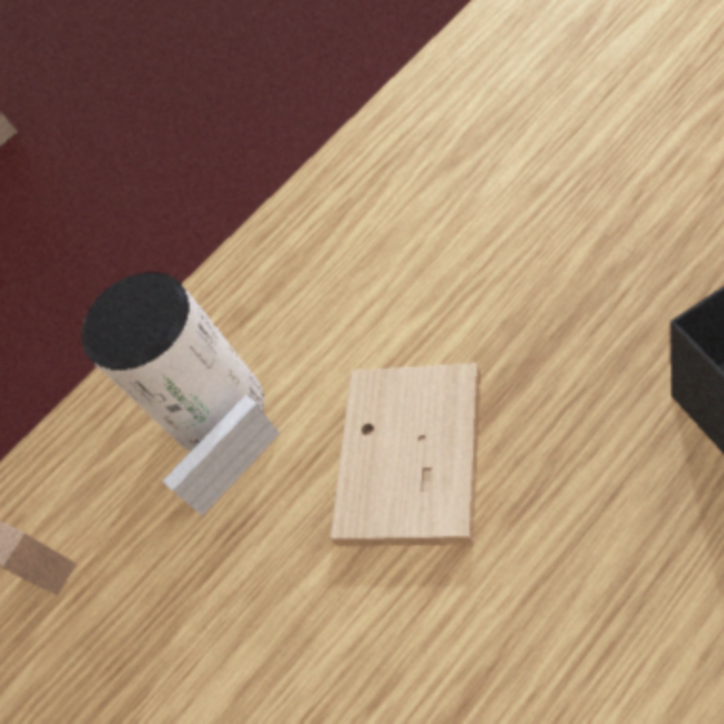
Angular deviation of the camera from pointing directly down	35 degrees
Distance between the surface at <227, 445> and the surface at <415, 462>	12 cm
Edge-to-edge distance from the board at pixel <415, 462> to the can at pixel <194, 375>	6 cm
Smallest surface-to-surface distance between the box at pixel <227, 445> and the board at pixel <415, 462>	5 cm
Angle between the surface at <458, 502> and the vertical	89 degrees
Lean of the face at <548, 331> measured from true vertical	90 degrees
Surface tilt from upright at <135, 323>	90 degrees
